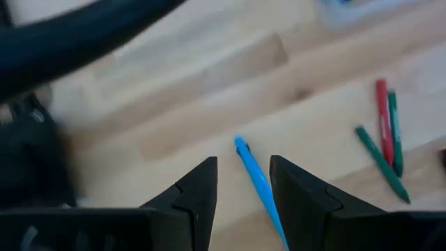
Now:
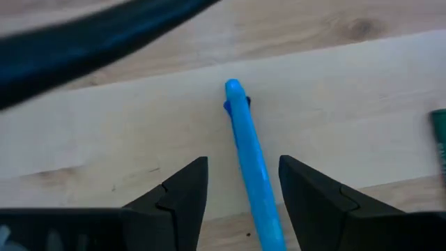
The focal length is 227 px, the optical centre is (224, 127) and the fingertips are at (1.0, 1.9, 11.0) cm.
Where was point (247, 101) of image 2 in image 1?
[247, 147]
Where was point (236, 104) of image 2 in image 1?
[241, 149]
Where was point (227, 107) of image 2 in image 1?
[238, 151]
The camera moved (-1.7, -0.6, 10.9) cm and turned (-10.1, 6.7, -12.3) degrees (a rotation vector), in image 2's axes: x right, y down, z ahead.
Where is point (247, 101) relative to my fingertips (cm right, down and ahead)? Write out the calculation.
Same point in image 1: (247, 147)
Lens distortion: small
Without the rotation = (247, 147) rotated by (10.1, -6.7, 12.3) degrees = (220, 109)
Disparity in x = 220 - 247 = -27 px
Pixels from centre = 220 - 224 = -4 px
Depth = (focal length * move right - pixels from centre * move ahead) / disparity = (227 * (-1.7) - (-4) * 10.9) / (-27) = (-385.9 - (-43.6)) / (-27) = -342.3 / (-27) = 12.7 cm
Right of the camera = (x - centre x) * depth / focal length = (247 - 224) * 12.7 / 227 = 1.3 cm
Down from the camera = (y - centre y) * depth / focal length = (101 - 127) * 12.7 / 227 = -1.5 cm
From the fingertips = (right, down, depth) - fingertips = (1.3, -1.5, 12.7) - (1.0, 1.9, 11.0) = (0.3, -3.4, 1.7) cm
Would the fingertips close on that exact spot? no
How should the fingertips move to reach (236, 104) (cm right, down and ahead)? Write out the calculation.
Same point in image 1: (241, 149)
Lens distortion: small
Without the rotation = (241, 149) rotated by (10.1, -6.7, 12.3) degrees = (214, 109)
Disparity in x = 214 - 236 = -22 px
Pixels from centre = 214 - 224 = -10 px
Depth = (focal length * move right - pixels from centre * move ahead) / disparity = (227 * (-1.7) - (-10) * 10.9) / (-22) = (-385.9 - (-109)) / (-22) = -276.9 / (-22) = 12.6 cm
Right of the camera = (x - centre x) * depth / focal length = (236 - 224) * 12.6 / 227 = 0.7 cm
Down from the camera = (y - centre y) * depth / focal length = (104 - 127) * 12.6 / 227 = -1.3 cm
From the fingertips = (right, down, depth) - fingertips = (0.7, -1.3, 12.6) - (1.0, 1.9, 11.0) = (-0.3, -3.2, 1.6) cm
Would the fingertips close on that exact spot? no
